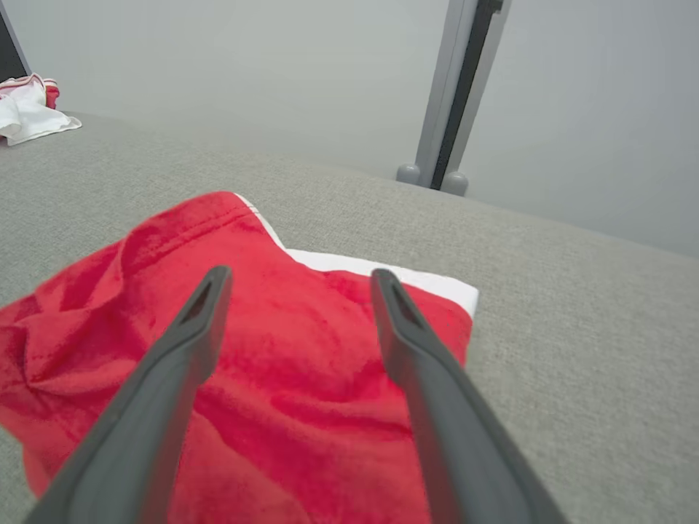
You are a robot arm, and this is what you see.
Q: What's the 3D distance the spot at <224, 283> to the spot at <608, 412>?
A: Approx. 18.7 cm
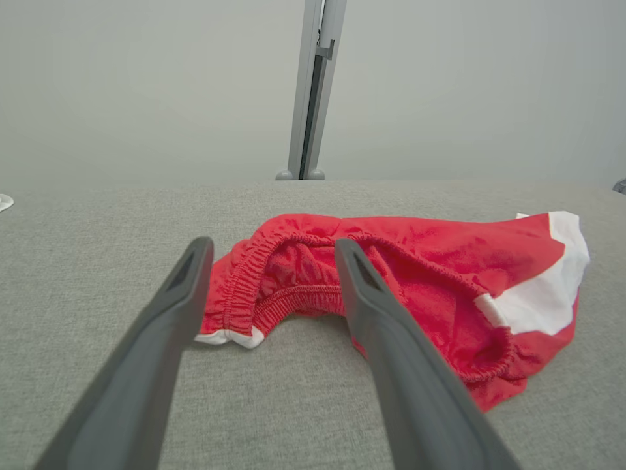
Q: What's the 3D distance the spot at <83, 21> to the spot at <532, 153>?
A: Approx. 102.0 cm
